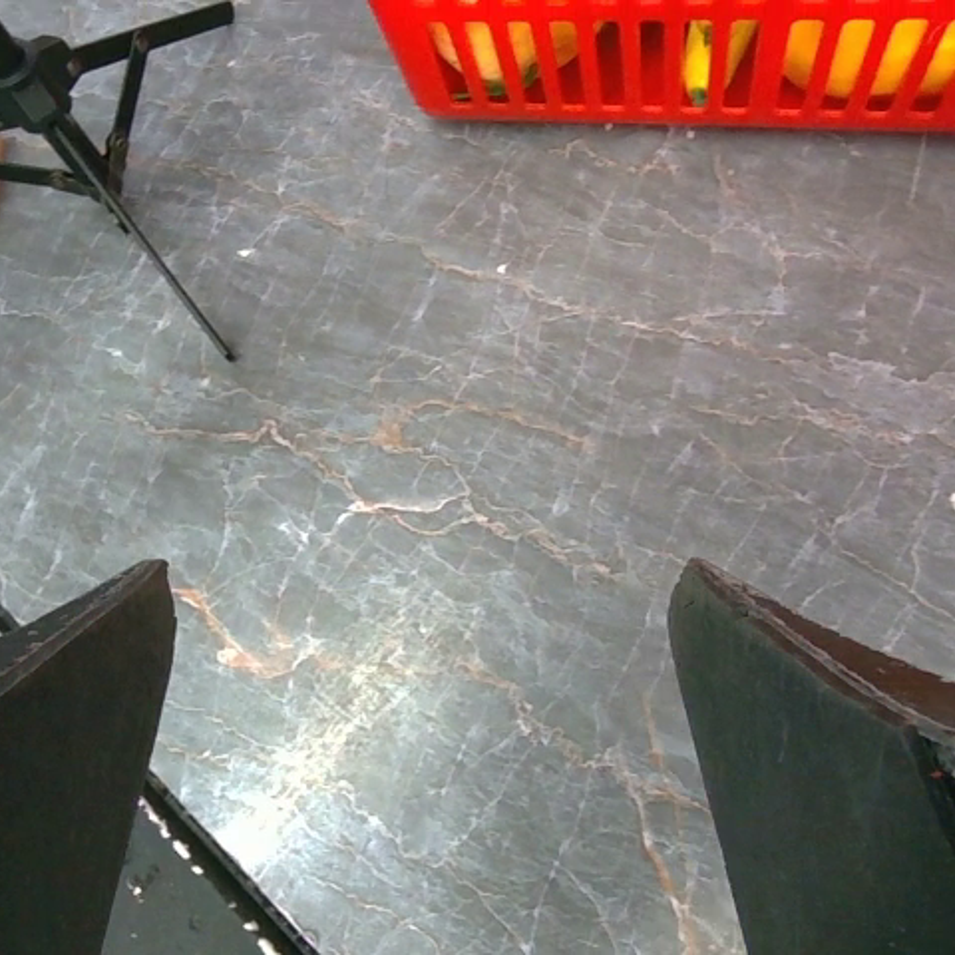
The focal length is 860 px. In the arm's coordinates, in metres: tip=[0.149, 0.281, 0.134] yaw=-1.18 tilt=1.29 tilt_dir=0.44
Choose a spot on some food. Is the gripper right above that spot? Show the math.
Food: at (705, 48)
Spot straight below the gripper: (504, 690)
Gap right in the image ≈ 0.081 m
Gap up in the image ≈ 0.205 m
Image right, in the arm's axes = (cos(yaw), sin(yaw)) = (cos(-1.18), sin(-1.18)) = (0.381, -0.925)
Image up, in the arm's axes = (-sin(yaw), cos(yaw)) = (0.925, 0.381)
Move = gap right × image right + gap up × image up = 0.081 × (0.381, -0.925) + 0.205 × (0.925, 0.381) = (0.220, 0.003) m
Target = tip + move = (0.149, 0.281) + (0.220, 0.003) = (0.369, 0.284) m
Distance to move = √(0.220² + 0.003²) = 0.220 m
Lined up (within 0.02 m)? 0.220 ≥ 0.02, so no
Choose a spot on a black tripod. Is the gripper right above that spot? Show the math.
Black tripod: at (32, 68)
Spot straight below the gripper: (504, 690)
Gap right in the image ≈ -0.149 m
Gap up in the image ≈ 0.207 m
Image right, in the arm's axes = (cos(yaw), sin(yaw)) = (cos(-1.18), sin(-1.18)) = (0.381, -0.925)
Image up, in the arm's axes = (-sin(yaw), cos(yaw)) = (0.925, 0.381)
Move = gap right × image right + gap up × image up = -0.149 × (0.381, -0.925) + 0.207 × (0.925, 0.381) = (0.135, 0.217) m
Target = tip + move = (0.149, 0.281) + (0.135, 0.217) = (0.284, 0.498) m
Distance to move = √(0.135² + 0.217²) = 0.256 m
Lined up (within 0.02 m)? 0.256 ≥ 0.02, so no
